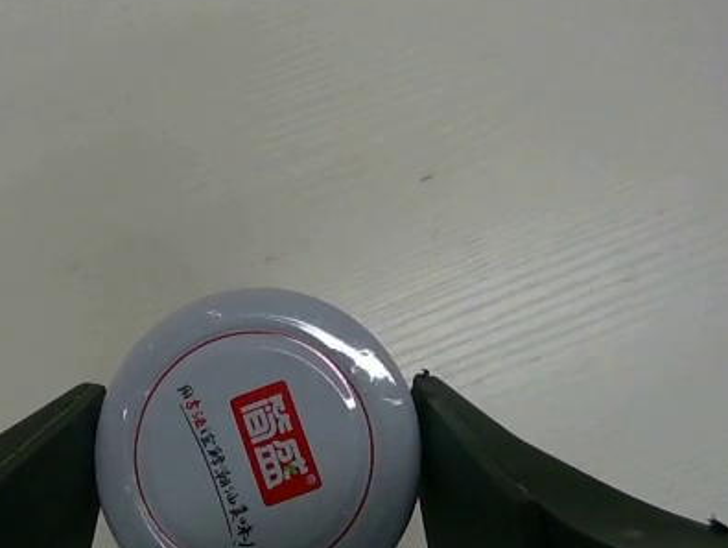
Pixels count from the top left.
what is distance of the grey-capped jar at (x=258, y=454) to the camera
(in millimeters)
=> 125
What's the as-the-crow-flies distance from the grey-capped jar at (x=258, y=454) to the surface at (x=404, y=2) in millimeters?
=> 200
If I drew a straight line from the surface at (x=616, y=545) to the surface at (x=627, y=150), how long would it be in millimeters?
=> 211
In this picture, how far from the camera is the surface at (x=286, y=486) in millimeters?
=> 125
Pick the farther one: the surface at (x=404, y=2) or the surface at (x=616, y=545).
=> surface at (x=404, y=2)
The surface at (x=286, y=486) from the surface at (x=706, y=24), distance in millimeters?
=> 229
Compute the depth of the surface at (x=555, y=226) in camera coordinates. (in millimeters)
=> 250
